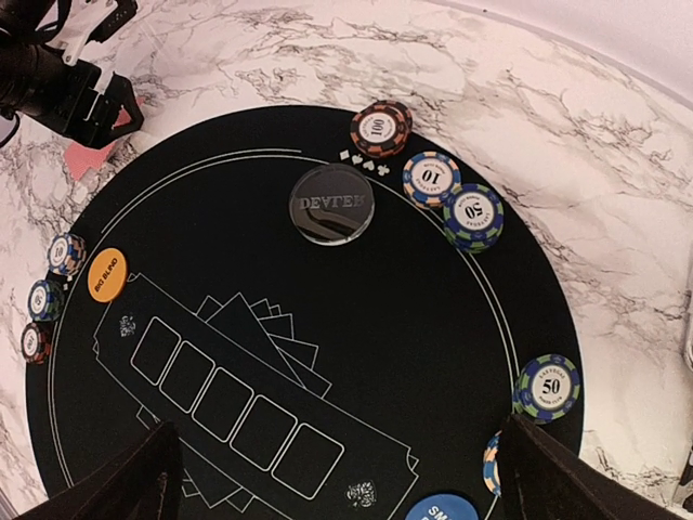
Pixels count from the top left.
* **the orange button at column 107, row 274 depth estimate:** 28.4 centimetres
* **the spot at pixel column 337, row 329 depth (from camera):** 24.1 centimetres
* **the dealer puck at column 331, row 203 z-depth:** 25.9 centimetres
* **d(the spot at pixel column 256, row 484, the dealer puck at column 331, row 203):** 20.3 centimetres
